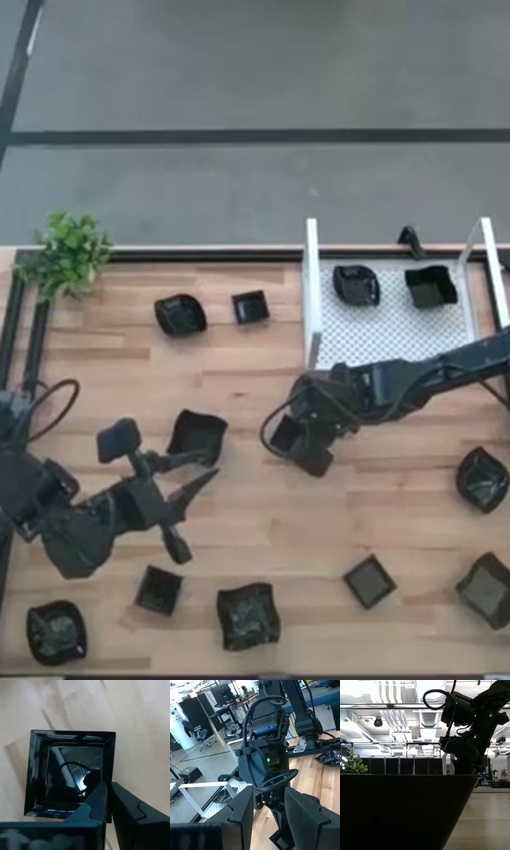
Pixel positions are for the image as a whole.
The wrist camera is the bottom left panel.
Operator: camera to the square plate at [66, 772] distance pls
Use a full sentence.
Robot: Measured from the camera, the square plate at [66, 772] is 123 mm away.
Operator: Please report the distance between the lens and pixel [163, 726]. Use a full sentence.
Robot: The distance between the camera and pixel [163, 726] comes out to 115 mm.
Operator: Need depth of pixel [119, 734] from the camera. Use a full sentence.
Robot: Pixel [119, 734] is at a depth of 120 mm.
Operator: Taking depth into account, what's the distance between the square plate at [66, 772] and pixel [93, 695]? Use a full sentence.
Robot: The Euclidean distance from the square plate at [66, 772] to pixel [93, 695] measures 66 mm.
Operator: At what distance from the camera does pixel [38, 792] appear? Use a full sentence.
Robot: The z-distance from the camera to pixel [38, 792] is 123 mm.
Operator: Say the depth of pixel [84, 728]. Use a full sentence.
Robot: The camera depth at pixel [84, 728] is 125 mm.
